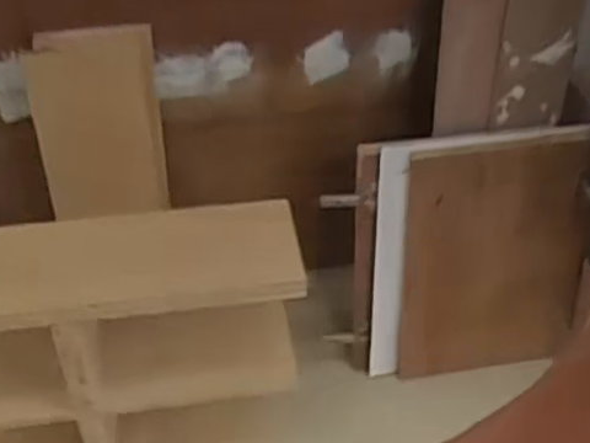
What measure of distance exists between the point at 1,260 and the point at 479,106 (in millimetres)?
837

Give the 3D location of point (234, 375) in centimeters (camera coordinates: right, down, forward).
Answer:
(-10.4, 26.4, 139.2)

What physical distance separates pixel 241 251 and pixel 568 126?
66.8 cm

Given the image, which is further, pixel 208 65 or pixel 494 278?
pixel 494 278

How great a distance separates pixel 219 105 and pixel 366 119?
307 mm

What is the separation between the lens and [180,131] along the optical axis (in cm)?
157.0

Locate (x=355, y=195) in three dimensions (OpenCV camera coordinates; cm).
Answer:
(11.3, -4.9, 150.6)

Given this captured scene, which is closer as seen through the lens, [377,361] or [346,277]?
[377,361]

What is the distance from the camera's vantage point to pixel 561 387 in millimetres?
447

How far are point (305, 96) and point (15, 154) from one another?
1.822 ft

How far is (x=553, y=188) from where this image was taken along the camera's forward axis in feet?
5.04

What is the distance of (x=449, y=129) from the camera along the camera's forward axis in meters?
1.46

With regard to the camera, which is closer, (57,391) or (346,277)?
(57,391)

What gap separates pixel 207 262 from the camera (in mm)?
1181

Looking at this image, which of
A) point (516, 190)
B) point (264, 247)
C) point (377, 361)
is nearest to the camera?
point (264, 247)

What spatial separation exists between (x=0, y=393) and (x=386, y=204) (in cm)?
74.4

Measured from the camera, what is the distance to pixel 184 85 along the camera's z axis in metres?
1.52

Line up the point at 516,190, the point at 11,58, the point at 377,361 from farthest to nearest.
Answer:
the point at 377,361, the point at 516,190, the point at 11,58

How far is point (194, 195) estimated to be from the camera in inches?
67.53

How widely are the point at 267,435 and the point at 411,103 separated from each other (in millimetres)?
708

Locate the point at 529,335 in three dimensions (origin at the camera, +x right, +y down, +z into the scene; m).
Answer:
(0.492, 0.239, 1.716)

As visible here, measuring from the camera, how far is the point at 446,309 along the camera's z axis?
1.67 meters

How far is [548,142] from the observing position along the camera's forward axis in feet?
4.84
